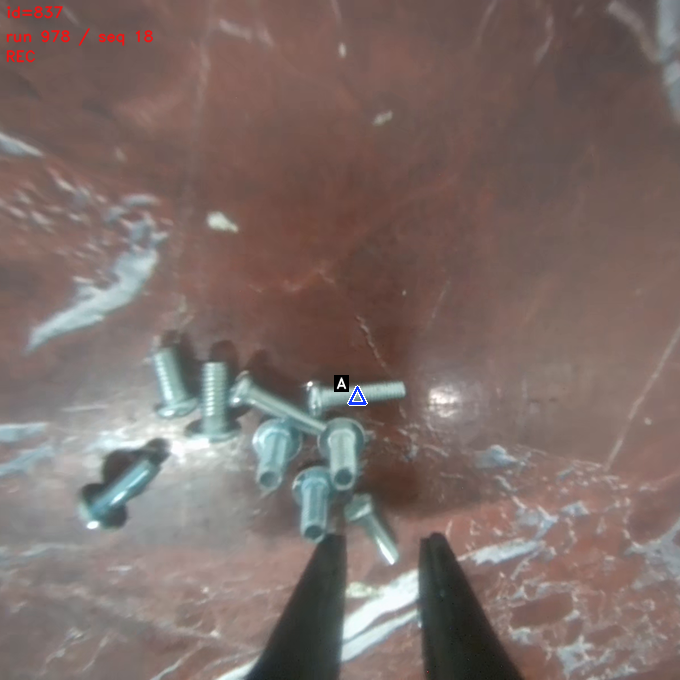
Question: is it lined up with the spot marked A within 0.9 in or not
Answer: No.

